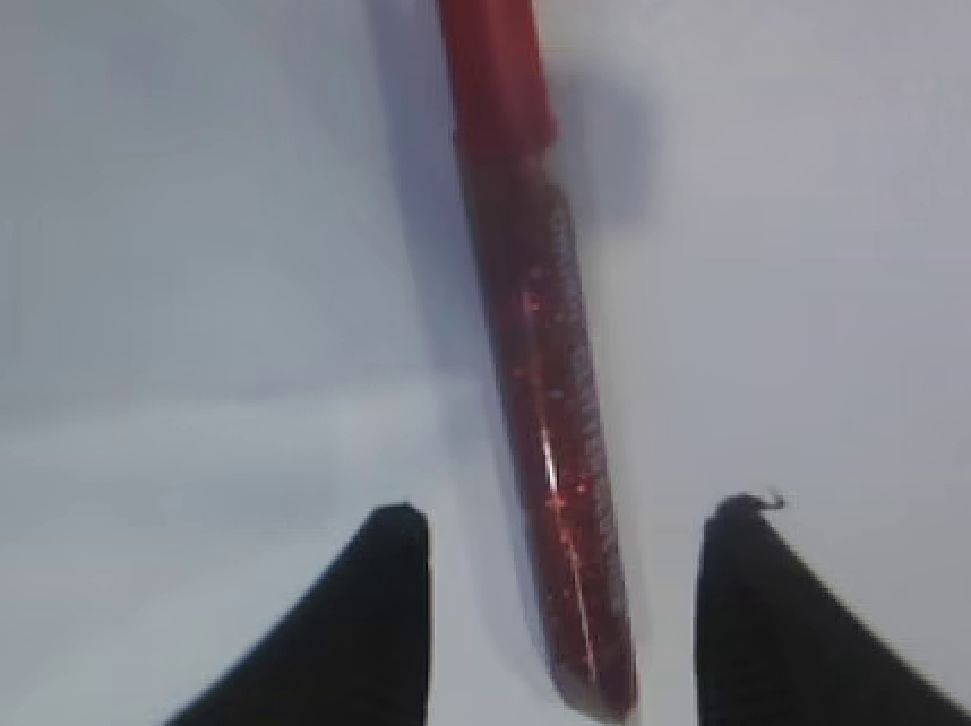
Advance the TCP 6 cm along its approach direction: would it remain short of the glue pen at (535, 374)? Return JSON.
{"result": false}
